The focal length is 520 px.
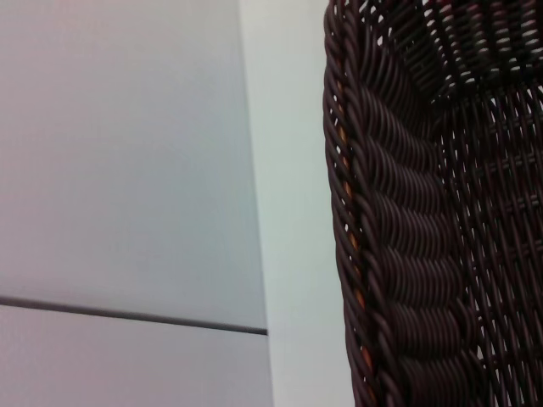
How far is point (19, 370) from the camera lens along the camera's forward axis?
260 mm

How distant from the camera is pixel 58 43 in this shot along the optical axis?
342mm

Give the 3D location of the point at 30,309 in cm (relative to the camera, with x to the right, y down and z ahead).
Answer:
(-12.5, 5.5, 27.6)

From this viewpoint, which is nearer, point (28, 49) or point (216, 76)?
point (28, 49)

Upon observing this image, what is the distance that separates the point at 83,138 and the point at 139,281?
10.1cm

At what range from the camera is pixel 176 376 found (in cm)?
34.9

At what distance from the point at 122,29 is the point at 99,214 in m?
0.16

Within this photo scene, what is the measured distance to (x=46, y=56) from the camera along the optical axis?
330 mm

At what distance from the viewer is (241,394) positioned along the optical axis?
0.39 m

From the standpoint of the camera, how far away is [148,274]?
352mm

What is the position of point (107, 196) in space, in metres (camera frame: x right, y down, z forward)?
(-0.104, -0.006, 0.342)

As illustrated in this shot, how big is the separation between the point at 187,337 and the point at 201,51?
0.863 ft

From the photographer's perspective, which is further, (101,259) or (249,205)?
(249,205)

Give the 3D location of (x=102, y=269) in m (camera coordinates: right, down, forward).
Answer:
(-0.101, 0.039, 0.322)

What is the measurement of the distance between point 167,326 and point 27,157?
143 mm

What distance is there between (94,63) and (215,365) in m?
0.23

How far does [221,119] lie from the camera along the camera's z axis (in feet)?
1.55

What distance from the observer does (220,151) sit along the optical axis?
1.507 ft

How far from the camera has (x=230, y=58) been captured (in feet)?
1.68

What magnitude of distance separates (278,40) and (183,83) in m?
0.10

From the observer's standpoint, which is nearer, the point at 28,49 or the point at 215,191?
the point at 28,49
